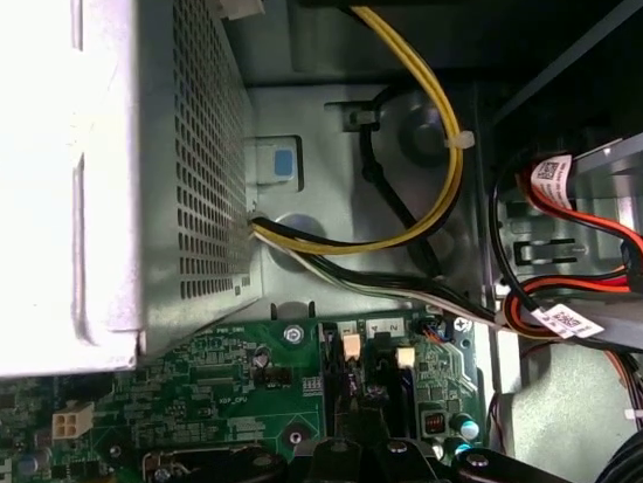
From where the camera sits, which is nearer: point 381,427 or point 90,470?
point 381,427

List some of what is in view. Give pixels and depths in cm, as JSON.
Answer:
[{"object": "perforated metal box", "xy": [111, 145], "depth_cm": 6.1}]

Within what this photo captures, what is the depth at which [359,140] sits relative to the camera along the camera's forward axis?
21.8 cm

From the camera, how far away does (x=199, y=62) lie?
0.104 meters

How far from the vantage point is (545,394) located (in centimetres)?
21.7

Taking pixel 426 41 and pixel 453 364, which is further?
pixel 453 364

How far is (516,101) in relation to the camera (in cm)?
18.7

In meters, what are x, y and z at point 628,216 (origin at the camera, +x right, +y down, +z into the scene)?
(0.145, -0.012, 0.214)

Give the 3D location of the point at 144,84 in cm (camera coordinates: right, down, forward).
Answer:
(-2.5, -2.2, 6.6)

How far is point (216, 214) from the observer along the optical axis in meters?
0.117

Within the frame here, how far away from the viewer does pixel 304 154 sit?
0.713 feet

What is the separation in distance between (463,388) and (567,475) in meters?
0.071

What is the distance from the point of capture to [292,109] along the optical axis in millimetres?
219

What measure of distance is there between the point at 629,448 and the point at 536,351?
0.211ft

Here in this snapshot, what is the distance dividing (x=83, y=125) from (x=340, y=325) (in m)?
0.153

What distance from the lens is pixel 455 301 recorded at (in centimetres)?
19.5

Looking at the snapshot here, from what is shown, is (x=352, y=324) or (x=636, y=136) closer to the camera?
(x=636, y=136)

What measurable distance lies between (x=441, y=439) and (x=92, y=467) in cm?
14.6
